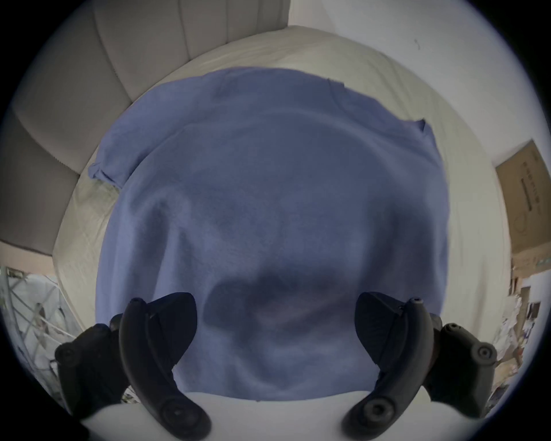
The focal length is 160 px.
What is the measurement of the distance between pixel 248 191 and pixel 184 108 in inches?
5.76

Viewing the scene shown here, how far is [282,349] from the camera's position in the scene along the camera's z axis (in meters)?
0.093

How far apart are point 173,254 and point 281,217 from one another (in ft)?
0.284

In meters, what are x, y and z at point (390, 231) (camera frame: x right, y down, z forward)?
(0.099, 0.009, 0.118)

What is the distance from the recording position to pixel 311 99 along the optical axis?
0.156 metres

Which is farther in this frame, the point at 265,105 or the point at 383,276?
the point at 265,105

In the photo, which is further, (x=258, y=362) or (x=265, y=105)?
(x=265, y=105)

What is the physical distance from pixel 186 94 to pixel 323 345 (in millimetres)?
310

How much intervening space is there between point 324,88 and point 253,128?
12.8cm

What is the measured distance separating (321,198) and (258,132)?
0.275ft

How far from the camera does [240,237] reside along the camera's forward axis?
0.112 m

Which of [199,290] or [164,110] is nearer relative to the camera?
[199,290]

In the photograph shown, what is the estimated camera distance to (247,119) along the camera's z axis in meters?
0.141

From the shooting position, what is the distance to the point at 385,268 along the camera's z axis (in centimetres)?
11.0

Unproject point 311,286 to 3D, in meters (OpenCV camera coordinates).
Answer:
(0.025, 0.046, 0.106)

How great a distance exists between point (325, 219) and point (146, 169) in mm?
173

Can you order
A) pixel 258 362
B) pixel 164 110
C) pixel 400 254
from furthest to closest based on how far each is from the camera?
pixel 164 110 > pixel 400 254 > pixel 258 362

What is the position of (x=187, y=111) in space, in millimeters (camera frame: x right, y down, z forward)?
(-103, -128, 145)

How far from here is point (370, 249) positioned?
0.374 feet

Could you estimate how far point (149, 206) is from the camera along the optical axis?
0.114 m

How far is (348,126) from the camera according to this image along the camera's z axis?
0.147 meters

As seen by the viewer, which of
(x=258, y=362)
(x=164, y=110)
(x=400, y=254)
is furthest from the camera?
(x=164, y=110)

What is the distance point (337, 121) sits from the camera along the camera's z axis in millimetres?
148
